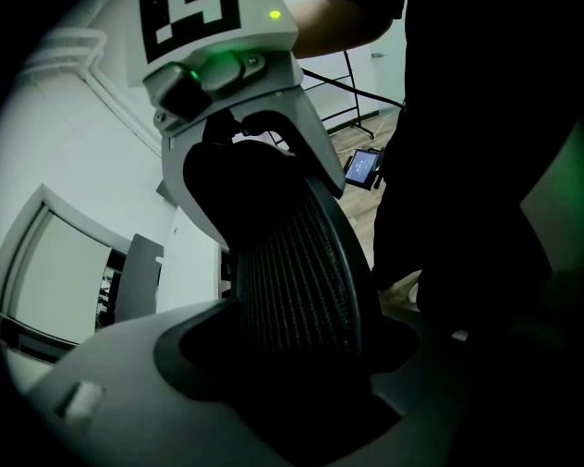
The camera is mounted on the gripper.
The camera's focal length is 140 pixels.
the spot at pixel (167, 254) distance to camera - 799 millimeters
deeper of the spot at pixel (346, 198) and the spot at pixel (188, 126) - The spot at pixel (346, 198)
camera range to the spot at pixel (355, 118) - 1664 millimeters
